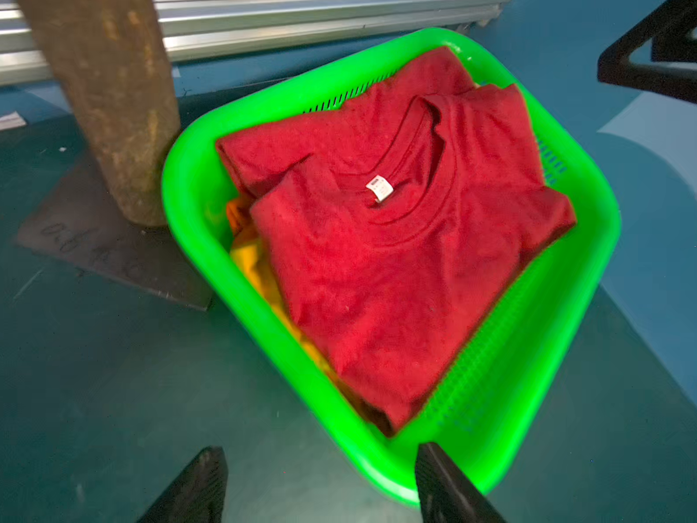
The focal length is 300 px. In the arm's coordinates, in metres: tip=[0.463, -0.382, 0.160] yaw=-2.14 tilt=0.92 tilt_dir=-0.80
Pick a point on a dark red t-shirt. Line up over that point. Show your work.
Dark red t-shirt: at (394, 272)
Where the gripper would land: (269, 419)
Gap right in the picture: about 0.093 m
Gap up in the picture: about 0.106 m
Picture right, in the arm's axes = (cos(yaw), sin(yaw)) = (cos(-2.14), sin(-2.14)) = (-0.539, -0.842)
Picture up, in the arm's axes = (-sin(yaw), cos(yaw)) = (0.842, -0.539)
Move = gap right * picture right + gap up * picture up = 0.093 * (-0.539, -0.842) + 0.106 * (0.842, -0.539) = (0.039, -0.135) m
New position = tip + move = (0.463, -0.382) + (0.039, -0.135) = (0.502, -0.517) m
Distance to move = sqrt(0.039^2 + (-0.135)^2) = 0.141 m
Lined up to begin with (within 0.02 m)? 0.141 >= 0.02, so no
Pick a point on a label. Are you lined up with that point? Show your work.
Label: at (379, 186)
Where the gripper would land: (269, 419)
Gap right in the picture: about 0.083 m
Gap up in the picture: about 0.184 m
Picture right, in the arm's axes = (cos(yaw), sin(yaw)) = (cos(-2.14), sin(-2.14)) = (-0.539, -0.842)
Picture up, in the arm's axes = (-sin(yaw), cos(yaw)) = (0.842, -0.539)
Move = gap right * picture right + gap up * picture up = 0.083 * (-0.539, -0.842) + 0.184 * (0.842, -0.539) = (0.110, -0.169) m
New position = tip + move = (0.463, -0.382) + (0.110, -0.169) = (0.573, -0.551) m
Distance to move = sqrt(0.110^2 + (-0.169)^2) = 0.202 m
Lined up (within 0.02 m)? 0.202 >= 0.02, so no
